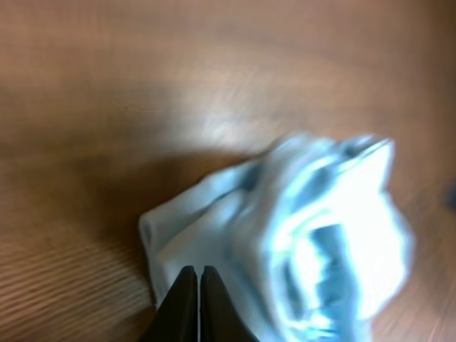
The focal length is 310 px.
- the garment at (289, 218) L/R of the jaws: right
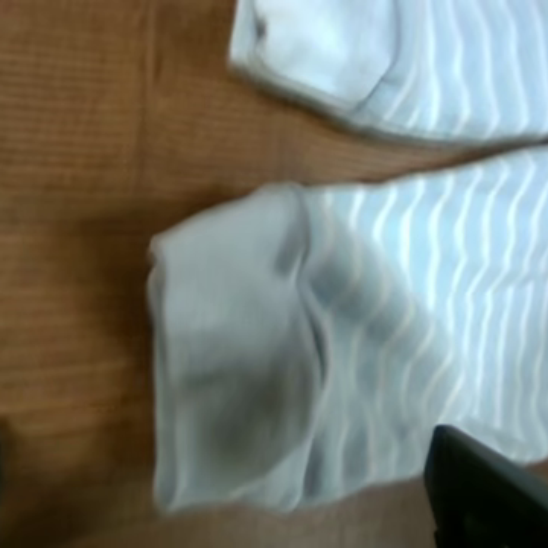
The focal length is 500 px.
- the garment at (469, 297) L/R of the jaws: right
